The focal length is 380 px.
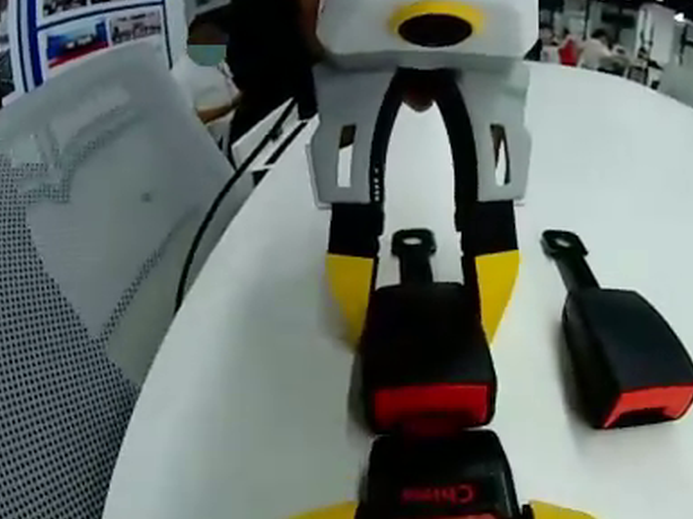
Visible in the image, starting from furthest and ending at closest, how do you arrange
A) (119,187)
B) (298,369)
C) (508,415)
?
1. (119,187)
2. (298,369)
3. (508,415)

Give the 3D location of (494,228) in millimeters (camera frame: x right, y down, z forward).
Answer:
(68, -15, 166)

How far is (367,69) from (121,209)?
0.694ft

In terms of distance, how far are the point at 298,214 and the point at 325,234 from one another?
0.04 meters

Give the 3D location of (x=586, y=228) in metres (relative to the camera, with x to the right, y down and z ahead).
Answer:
(0.182, -0.030, 0.252)

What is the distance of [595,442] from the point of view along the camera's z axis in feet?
0.41

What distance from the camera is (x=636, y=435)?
0.395 ft

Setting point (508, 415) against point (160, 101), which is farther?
point (160, 101)

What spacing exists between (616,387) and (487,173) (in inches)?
4.28

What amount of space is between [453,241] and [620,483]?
0.18 meters

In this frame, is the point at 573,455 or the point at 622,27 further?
the point at 622,27

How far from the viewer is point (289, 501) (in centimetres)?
13.0

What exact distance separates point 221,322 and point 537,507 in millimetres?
194

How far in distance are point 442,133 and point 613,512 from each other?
1.411 ft

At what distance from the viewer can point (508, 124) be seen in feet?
0.51

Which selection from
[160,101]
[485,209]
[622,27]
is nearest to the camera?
[485,209]

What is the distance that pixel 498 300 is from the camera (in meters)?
0.17

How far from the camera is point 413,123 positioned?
48.7cm

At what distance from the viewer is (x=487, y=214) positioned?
6.52 inches

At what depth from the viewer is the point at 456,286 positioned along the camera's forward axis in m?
0.18

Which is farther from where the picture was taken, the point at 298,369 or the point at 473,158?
the point at 298,369

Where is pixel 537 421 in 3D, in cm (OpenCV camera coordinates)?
(8.2, 7.0, 14.0)

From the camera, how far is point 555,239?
23.4 cm
